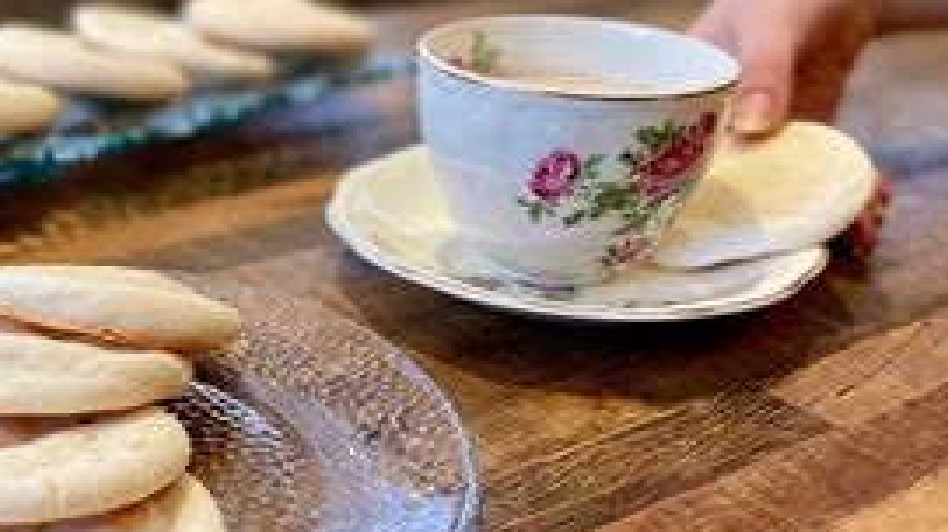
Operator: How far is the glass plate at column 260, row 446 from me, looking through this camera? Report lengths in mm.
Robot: Close to 574 mm.
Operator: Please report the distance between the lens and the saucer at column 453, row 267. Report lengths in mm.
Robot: 672 mm or so.
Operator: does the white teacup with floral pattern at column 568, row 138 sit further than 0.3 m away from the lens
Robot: yes
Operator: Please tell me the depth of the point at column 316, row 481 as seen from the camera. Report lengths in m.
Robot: Roughly 0.562 m.
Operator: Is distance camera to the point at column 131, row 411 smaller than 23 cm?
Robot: no
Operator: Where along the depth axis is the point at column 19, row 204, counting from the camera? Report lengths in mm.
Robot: I'd say 745 mm.
